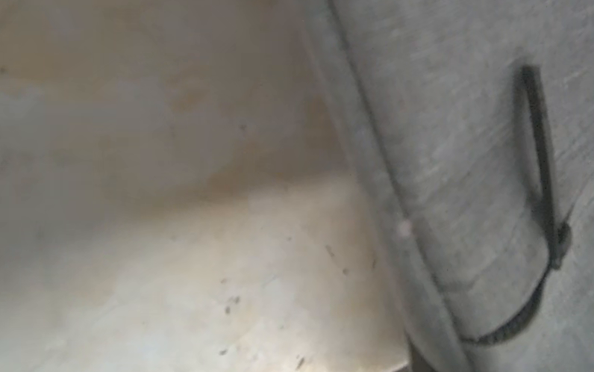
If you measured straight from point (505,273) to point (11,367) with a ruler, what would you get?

9.0 cm or so.

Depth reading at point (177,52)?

I'd say 10.8 cm.

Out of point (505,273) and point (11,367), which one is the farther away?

I think point (11,367).

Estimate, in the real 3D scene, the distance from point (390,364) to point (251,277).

Somewhere around 5.2 cm.

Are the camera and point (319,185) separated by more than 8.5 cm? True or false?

true

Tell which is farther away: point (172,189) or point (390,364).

That would be point (390,364).

